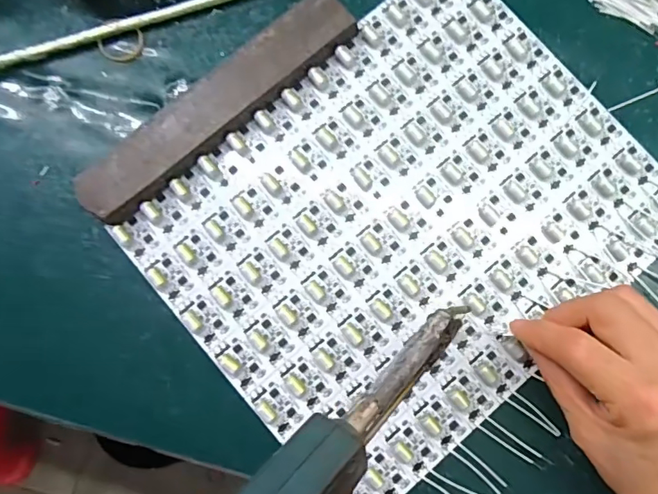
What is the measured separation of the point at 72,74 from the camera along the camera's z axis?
359 mm

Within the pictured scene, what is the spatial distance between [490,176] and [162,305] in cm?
21.7

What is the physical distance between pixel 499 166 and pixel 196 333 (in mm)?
214

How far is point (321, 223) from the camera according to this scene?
0.315 meters

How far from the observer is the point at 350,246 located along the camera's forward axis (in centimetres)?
31.1

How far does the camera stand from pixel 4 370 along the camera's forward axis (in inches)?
13.48

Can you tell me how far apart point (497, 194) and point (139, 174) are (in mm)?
218

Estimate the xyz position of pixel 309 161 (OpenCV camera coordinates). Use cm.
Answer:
(-0.9, -5.3, 32.3)

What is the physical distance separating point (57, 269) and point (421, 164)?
0.236 metres

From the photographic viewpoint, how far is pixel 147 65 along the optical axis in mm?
354

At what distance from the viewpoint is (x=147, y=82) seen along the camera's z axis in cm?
35.1

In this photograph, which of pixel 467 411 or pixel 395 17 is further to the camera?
pixel 395 17

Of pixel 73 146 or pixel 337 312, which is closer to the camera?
pixel 337 312

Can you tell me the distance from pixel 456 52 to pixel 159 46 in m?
0.195

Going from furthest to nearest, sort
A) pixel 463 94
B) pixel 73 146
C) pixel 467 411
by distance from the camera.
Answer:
pixel 73 146 > pixel 463 94 > pixel 467 411

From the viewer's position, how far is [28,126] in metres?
0.358

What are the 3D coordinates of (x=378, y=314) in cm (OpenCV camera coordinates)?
(3.2, 4.1, 29.8)

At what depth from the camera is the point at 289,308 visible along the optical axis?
308mm

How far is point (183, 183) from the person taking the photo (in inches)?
13.10

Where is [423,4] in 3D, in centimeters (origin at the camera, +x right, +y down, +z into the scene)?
(6.5, -16.0, 33.2)

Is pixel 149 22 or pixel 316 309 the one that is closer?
pixel 316 309

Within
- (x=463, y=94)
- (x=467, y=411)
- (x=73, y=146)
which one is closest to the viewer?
(x=467, y=411)

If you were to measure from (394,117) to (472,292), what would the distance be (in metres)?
0.123
